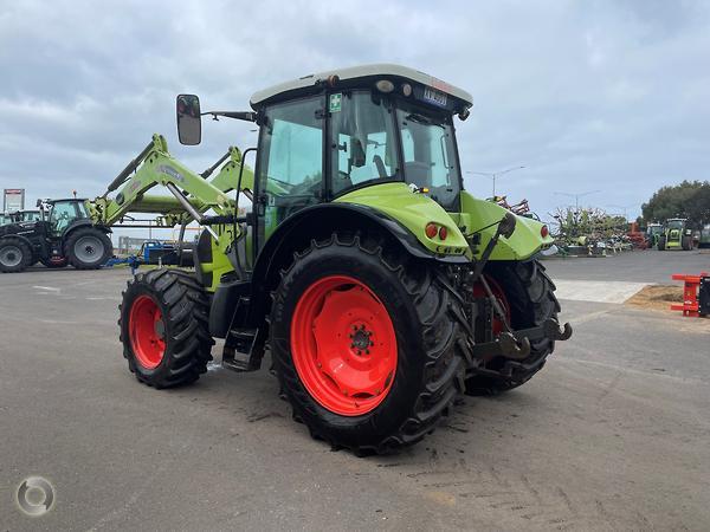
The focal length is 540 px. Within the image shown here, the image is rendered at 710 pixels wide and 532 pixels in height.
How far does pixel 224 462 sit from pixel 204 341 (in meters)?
1.68

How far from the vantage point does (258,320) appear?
14.3ft

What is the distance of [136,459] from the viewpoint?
11.2ft

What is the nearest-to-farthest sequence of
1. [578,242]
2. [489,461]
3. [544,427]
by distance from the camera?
[489,461] < [544,427] < [578,242]

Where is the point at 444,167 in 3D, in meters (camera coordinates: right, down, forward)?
(0.75, -0.83, 4.60)

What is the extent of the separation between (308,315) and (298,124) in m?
1.58

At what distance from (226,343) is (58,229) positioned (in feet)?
60.7

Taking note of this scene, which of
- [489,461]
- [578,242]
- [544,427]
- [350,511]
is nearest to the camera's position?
[350,511]

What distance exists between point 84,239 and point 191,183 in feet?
54.0

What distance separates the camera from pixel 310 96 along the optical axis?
4258 millimetres

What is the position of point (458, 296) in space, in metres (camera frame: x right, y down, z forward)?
(0.65, 0.19, 3.43)

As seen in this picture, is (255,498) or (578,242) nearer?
(255,498)

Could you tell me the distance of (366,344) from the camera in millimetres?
3719

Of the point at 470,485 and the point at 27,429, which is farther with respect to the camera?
the point at 27,429

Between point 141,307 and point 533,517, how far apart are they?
4.05m

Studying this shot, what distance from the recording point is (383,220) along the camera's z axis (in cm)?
333

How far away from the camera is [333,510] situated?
2.82 meters

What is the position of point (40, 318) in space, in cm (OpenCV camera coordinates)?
(-524, 88, 909)

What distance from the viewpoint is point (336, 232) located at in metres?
3.78

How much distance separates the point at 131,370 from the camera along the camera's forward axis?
5301mm

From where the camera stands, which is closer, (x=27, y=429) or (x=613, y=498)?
(x=613, y=498)

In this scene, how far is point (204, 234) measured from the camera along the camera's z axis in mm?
5539

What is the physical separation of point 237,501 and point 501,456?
170cm
